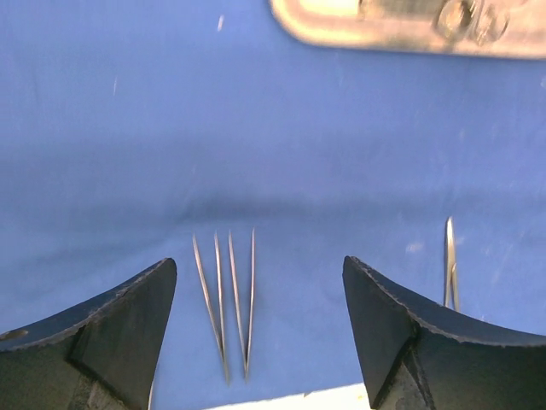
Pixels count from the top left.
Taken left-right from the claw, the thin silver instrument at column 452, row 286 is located 16.2 cm to the right.
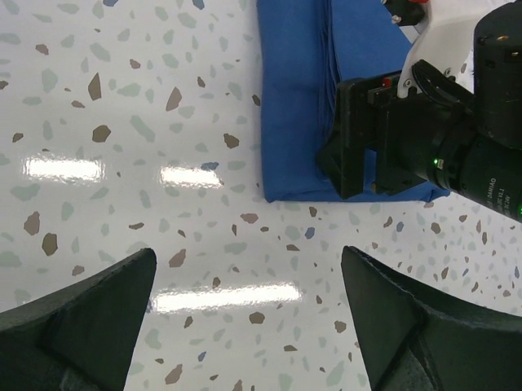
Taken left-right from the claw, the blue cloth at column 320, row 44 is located 6.9 cm to the right.
